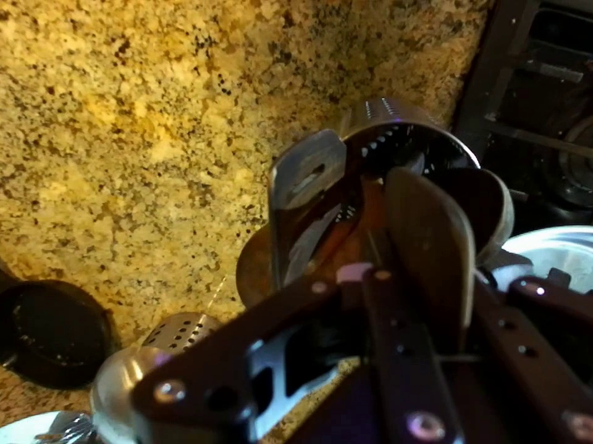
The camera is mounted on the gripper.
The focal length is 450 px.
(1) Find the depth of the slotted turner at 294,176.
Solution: 0.224 meters
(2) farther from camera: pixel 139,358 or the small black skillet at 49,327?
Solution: The small black skillet at 49,327
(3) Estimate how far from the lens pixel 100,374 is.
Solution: 0.339 meters
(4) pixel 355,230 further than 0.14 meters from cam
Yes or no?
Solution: Yes
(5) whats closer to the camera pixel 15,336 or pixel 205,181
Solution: Pixel 205,181
